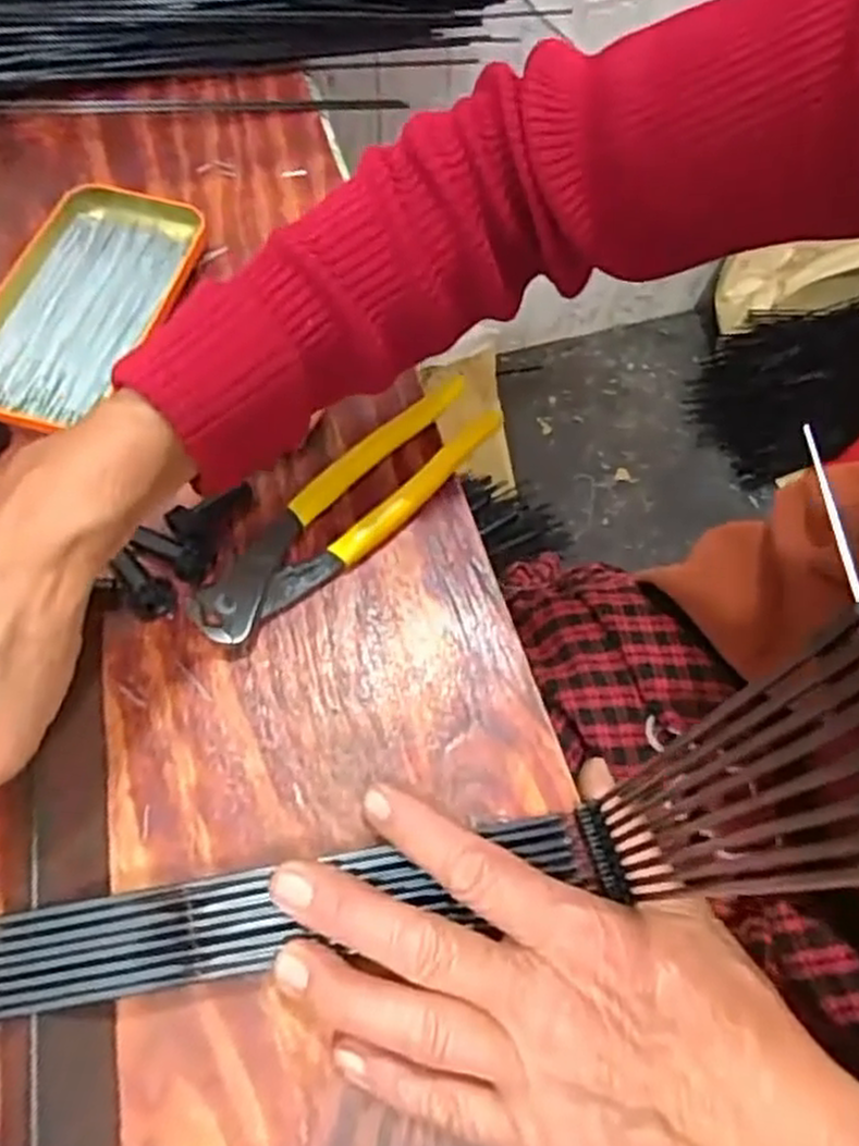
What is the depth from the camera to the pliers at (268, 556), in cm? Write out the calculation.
Edge pixels: (214, 643), (485, 409)
Actual size across the line of sight ~ 15.8 cm
Size in the image = sqrt((485 - 214)**2 + (643 - 409)**2) = 358 px
Focal length ~ 830 px
Distance = focal length * actual size / size in the image = 830 * 15.8 / 358 = 36.6 cm
